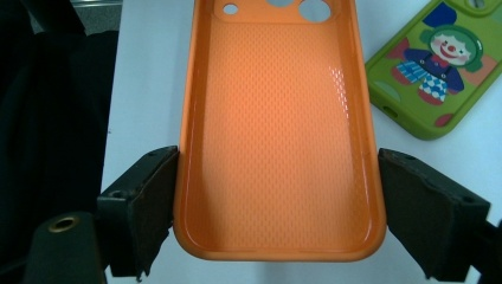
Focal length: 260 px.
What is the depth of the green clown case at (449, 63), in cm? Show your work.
Real size: about 7.5 cm
Edge pixels: (409, 23), (481, 95)
Apparent size = sqrt((481 - 409)^2 + (95 - 23)^2) = 102 px
Depth = focal length * real size / apparent size = 260 * 7.5 / 102 = 19.1 cm
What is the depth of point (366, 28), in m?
0.22
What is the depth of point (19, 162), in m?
0.21
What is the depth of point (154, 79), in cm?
20.6
